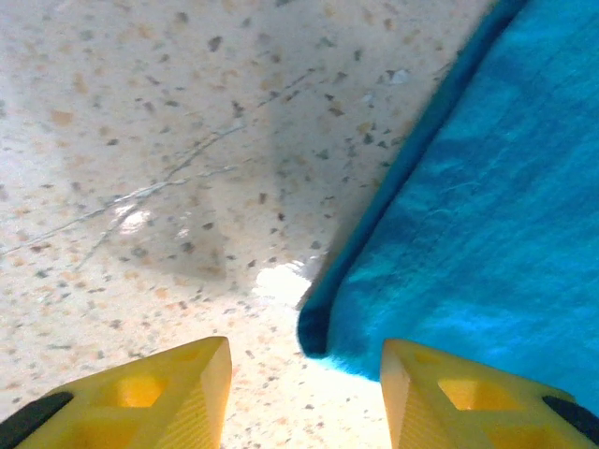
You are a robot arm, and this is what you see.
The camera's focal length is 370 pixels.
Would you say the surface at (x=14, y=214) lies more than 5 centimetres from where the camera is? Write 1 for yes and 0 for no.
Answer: 1
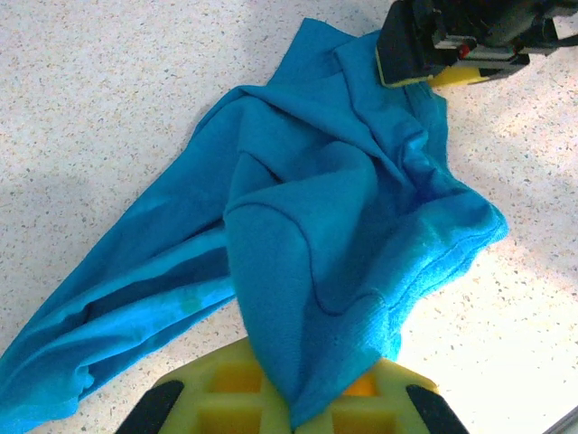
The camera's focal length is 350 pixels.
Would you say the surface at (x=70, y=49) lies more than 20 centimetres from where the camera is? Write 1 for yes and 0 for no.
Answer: 1
